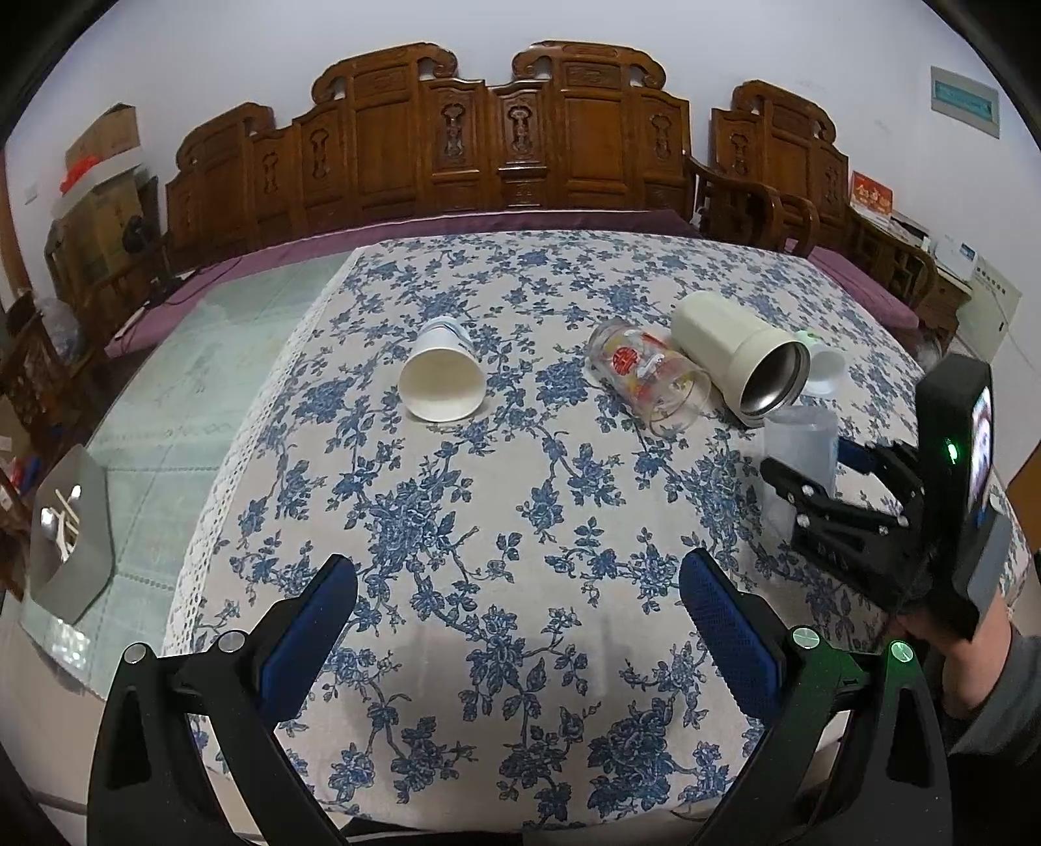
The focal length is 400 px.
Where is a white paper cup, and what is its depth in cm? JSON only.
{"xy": [442, 377], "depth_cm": 31.1}
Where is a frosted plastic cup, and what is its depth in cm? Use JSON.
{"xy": [800, 433], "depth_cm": 20.3}
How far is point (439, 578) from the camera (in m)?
0.239
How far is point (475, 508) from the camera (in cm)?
27.6
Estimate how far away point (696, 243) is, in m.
0.667
